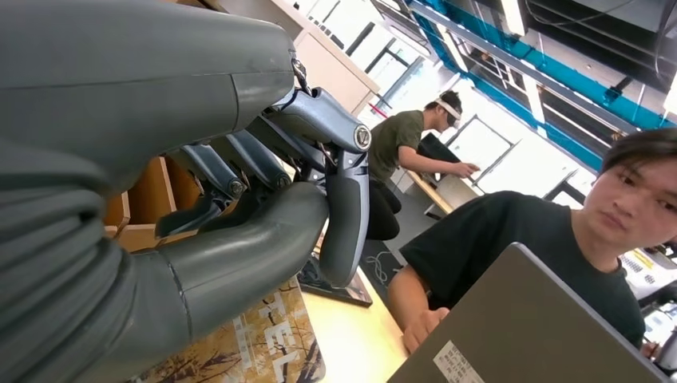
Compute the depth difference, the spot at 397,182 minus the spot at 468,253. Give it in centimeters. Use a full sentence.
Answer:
Along the optical axis, the spot at 397,182 is offset behind the spot at 468,253 by 170 centimetres.
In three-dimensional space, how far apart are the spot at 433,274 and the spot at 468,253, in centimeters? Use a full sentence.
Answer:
The estimated distance from the spot at 468,253 to the spot at 433,274 is 8 centimetres.
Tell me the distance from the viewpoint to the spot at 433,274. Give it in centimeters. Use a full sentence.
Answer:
By my estimate, the spot at 433,274 is 67 centimetres from the camera.
